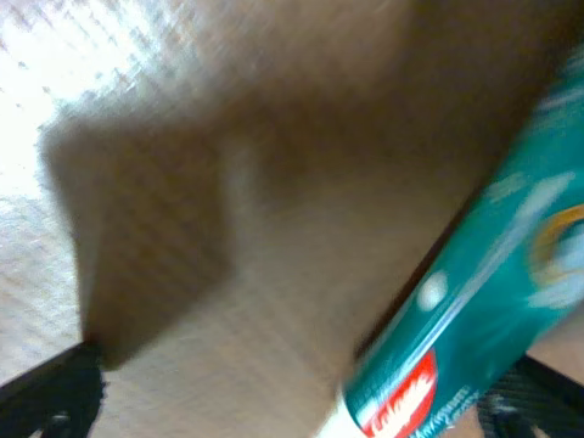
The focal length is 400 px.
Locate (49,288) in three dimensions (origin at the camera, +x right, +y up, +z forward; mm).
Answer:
(-53, -15, 83)

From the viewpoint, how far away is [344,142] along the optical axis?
0.228 ft

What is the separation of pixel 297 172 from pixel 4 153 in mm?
51

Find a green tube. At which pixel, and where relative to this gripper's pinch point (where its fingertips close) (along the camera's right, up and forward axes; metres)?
[495,268], offset (0.042, 0.025, -0.021)

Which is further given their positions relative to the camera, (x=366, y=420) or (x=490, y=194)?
(x=366, y=420)

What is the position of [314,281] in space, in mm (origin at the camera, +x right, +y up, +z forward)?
(5, -14, 86)

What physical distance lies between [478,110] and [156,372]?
9.4 cm

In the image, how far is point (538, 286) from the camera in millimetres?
74

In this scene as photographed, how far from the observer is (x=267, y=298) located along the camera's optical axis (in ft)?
0.29

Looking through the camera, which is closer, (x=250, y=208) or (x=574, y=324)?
(x=250, y=208)

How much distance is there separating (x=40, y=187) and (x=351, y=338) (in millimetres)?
75

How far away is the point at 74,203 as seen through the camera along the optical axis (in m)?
0.07

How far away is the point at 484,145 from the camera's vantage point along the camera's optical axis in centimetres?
7.2

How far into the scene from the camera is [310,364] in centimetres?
10.2

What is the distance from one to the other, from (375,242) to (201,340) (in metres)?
0.05

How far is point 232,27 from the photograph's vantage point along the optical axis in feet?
0.19

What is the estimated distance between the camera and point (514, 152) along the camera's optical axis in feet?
0.24
